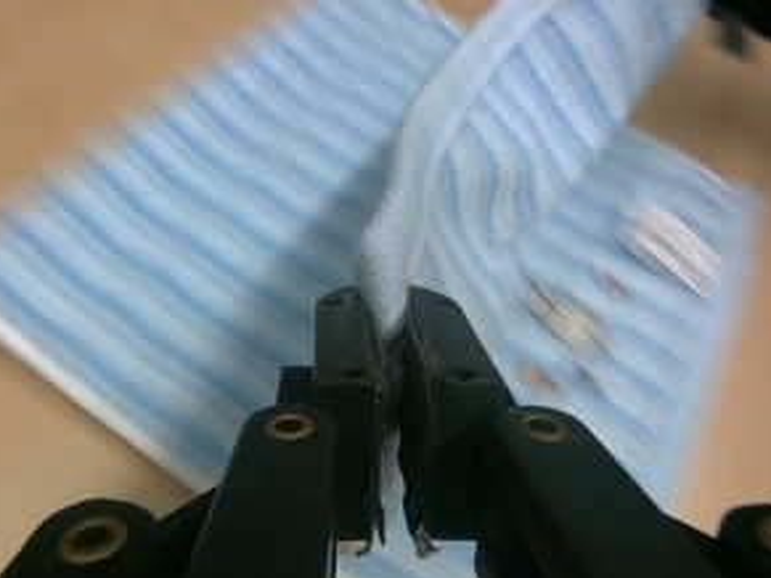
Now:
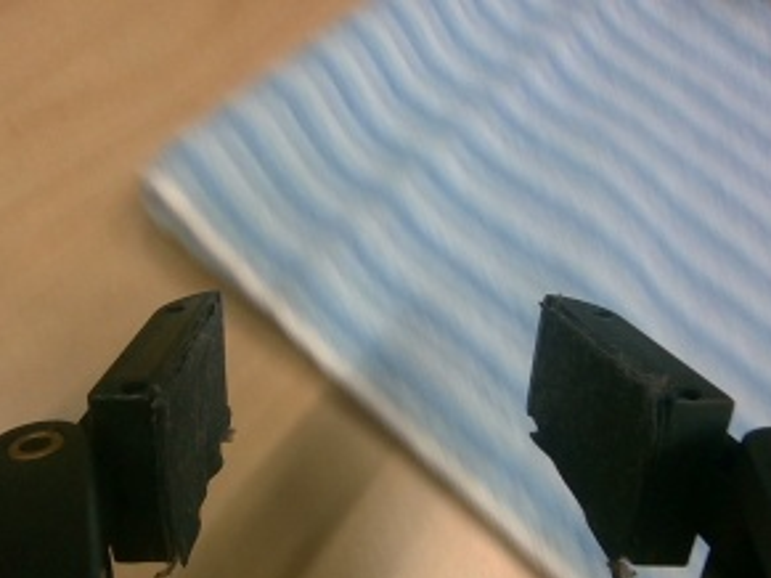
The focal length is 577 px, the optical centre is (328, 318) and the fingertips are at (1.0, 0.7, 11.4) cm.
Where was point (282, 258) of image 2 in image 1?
[71, 342]
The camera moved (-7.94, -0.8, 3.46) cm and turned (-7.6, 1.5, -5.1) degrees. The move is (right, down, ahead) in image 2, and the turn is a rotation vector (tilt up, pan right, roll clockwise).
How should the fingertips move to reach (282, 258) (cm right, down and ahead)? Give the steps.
In image 1: (71, 342)
Lens distortion: small
Without the rotation = (71, 342) rotated by (7.6, -1.5, 5.1) degrees = (53, 241)
Shift in x = 53 − 282 = -229 px
Pixels from centre = 53 − 328 = -275 px
Depth = (focal length × move right − pixels from centre × move ahead) / shift = (577 × (-7.94) − (-275) × 3.46) / (-229) = (-4581.38 − (-951.5)) / (-229) = -3629.88 / (-229) = 15.9 cm
Right of the camera = (x − centre x) × depth / focal length = (282 − 328) × 15.9 / 577 = -1.3 cm
Down from the camera = (y − centre y) × depth / focal length = (258 − 318) × 15.9 / 577 = -1.7 cm
From the fingertips = (right, down, depth) − fingertips = (-1.3, -1.7, 15.9) − (1.0, 0.7, 11.4) = (-2.3, -2.4, 4.5) cm
Between the fingers? no
